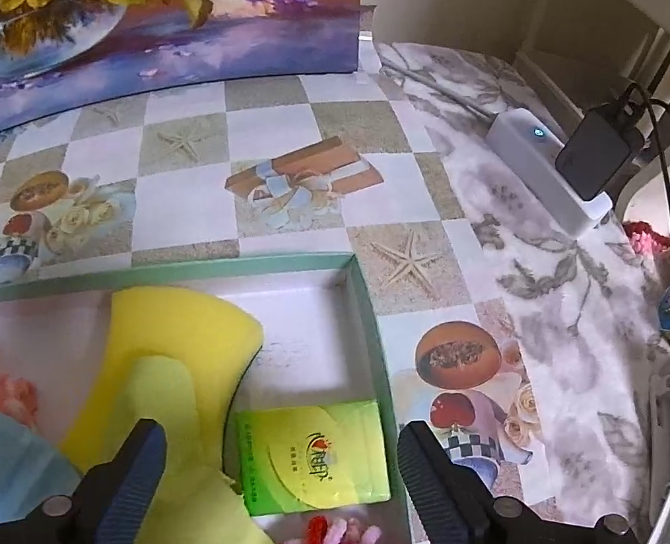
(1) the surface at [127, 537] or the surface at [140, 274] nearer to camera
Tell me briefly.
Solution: It looks like the surface at [127, 537] is nearer.
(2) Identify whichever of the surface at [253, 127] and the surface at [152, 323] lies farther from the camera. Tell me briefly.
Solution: Looks like the surface at [253, 127].
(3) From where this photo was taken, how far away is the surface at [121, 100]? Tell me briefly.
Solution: It's roughly 29.9 centimeters from the lens.
